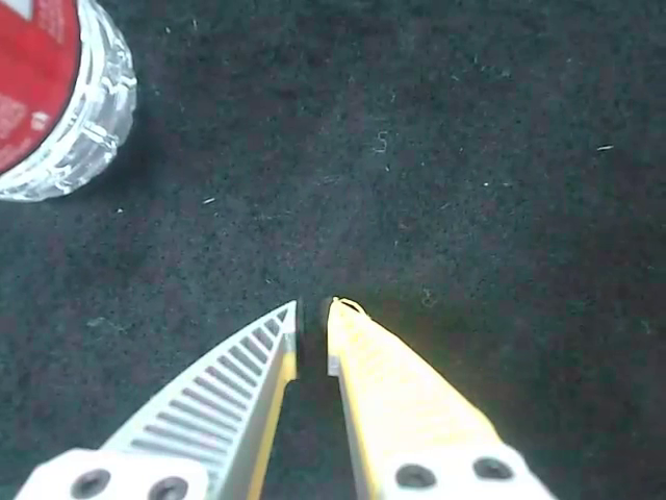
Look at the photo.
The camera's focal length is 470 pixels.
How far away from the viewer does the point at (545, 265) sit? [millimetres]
134 millimetres.
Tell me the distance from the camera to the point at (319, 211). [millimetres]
135 millimetres.
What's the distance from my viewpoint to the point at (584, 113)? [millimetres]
134 millimetres.
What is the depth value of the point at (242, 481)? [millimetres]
84 millimetres.
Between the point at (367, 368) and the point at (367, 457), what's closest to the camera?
The point at (367, 457).
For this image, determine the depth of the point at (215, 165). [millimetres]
136 millimetres.
